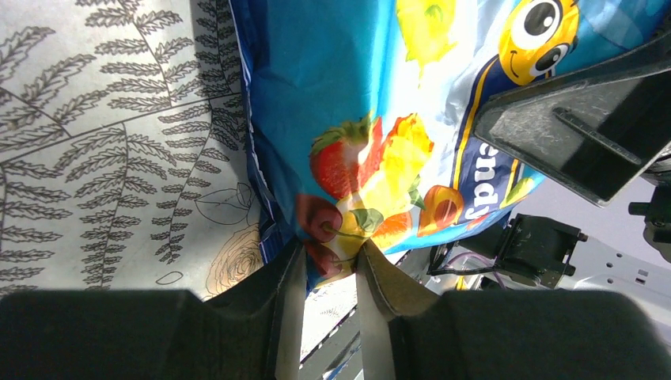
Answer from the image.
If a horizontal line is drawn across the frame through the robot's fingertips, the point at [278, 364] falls below it.
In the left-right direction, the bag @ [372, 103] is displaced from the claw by 0.5 inches to the right.
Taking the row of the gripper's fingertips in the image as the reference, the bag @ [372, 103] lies above it.
